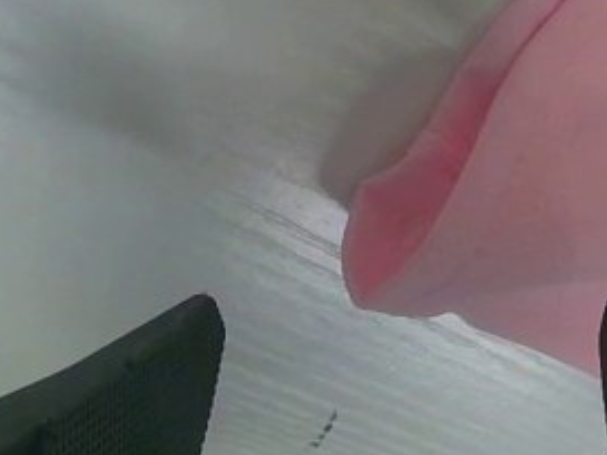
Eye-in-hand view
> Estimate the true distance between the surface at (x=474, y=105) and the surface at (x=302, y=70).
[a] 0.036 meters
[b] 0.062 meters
a
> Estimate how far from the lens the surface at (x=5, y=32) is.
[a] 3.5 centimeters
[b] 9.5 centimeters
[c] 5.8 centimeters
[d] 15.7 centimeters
d
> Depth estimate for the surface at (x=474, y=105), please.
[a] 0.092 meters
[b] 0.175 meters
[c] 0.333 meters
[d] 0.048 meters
b
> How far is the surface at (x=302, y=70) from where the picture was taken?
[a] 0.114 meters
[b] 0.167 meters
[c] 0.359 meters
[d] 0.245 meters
b
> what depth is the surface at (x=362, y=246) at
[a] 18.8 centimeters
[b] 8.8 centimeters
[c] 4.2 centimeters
a
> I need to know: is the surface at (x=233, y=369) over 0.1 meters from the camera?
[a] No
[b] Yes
b
